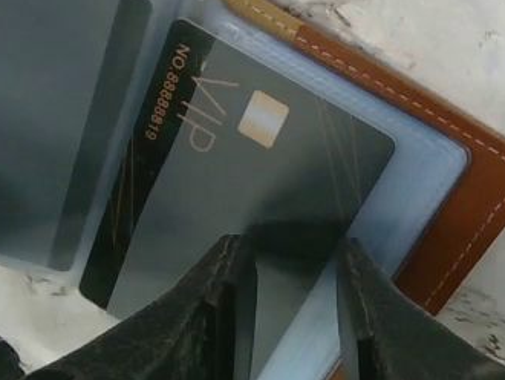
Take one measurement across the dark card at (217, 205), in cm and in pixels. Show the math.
Physical size ~ 5.3 cm
Edge pixels: (126, 153), (324, 266)
Size in the image = sqrt((324 - 126)**2 + (266 - 153)**2) = 228 px
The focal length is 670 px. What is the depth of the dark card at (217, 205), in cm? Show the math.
Distance from the camera = focal length * physical size / size in the image = 670 * 5.3 / 228 = 15.6 cm
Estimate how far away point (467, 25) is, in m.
0.13
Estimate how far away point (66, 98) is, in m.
0.15
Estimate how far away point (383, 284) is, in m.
0.11
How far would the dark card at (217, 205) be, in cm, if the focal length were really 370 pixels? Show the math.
Distance from the camera = focal length * physical size / size in the image = 370 * 5.3 / 228 = 8.6 cm
